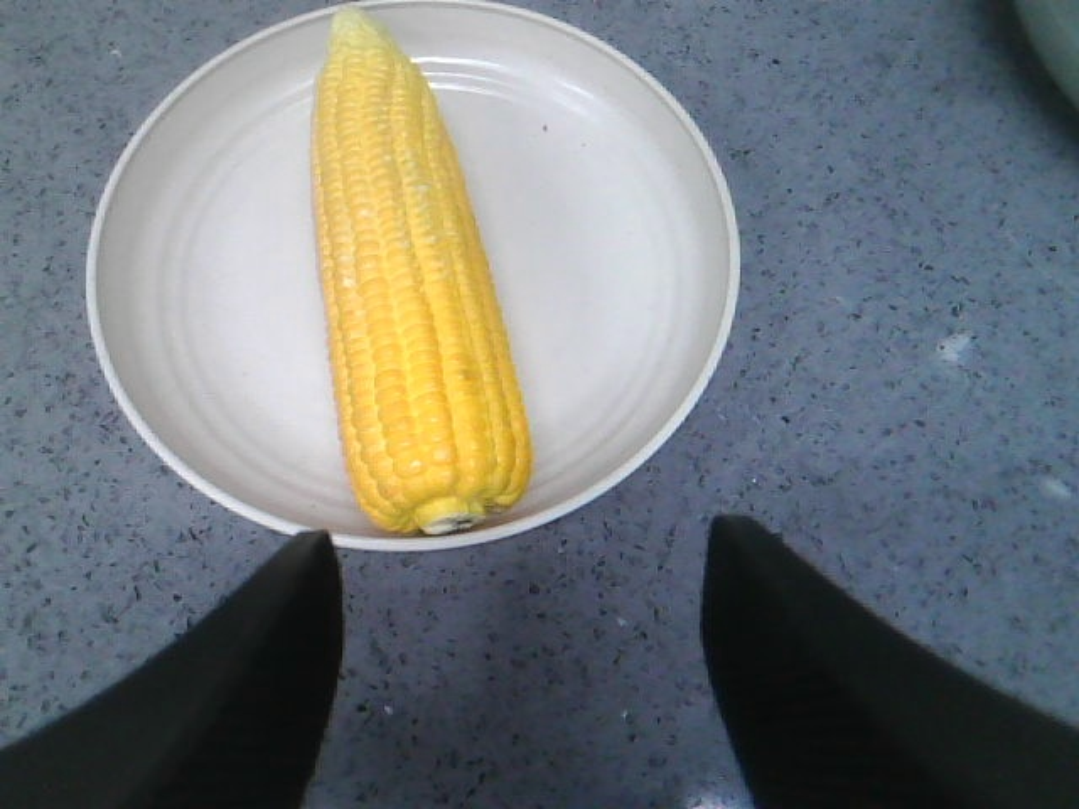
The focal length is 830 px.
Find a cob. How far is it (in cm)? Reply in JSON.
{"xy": [432, 425], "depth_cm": 20.0}
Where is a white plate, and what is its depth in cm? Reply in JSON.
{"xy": [601, 194], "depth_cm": 28.5}
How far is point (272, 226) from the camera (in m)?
0.28
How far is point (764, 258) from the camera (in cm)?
28.3
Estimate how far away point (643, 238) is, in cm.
27.7
